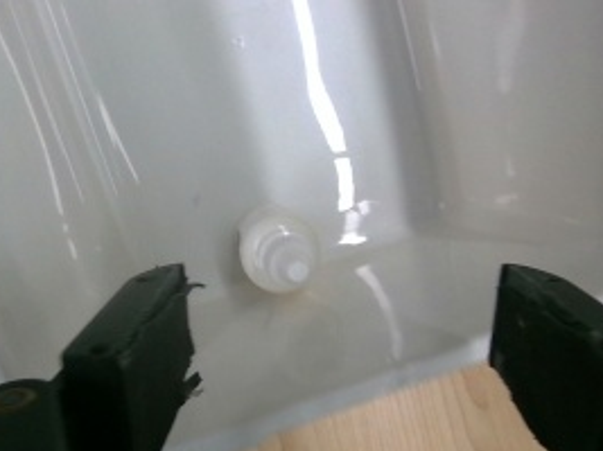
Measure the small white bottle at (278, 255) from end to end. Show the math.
Actual size ≈ 4.0 cm
Endpoints: (278, 208), (278, 292)
Apparent size = 292 − 208 = 84 px
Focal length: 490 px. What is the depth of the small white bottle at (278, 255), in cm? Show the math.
Distance from the camera = focal length × actual size / apparent size = 490 × 4.0 / 84 = 23.3 cm
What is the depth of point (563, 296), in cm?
8.3
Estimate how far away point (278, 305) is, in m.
0.232
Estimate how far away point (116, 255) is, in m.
0.225
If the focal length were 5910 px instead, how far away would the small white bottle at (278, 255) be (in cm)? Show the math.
Distance from the camera = focal length × actual size / apparent size = 5910 × 4.0 / 84 = 281.4 cm
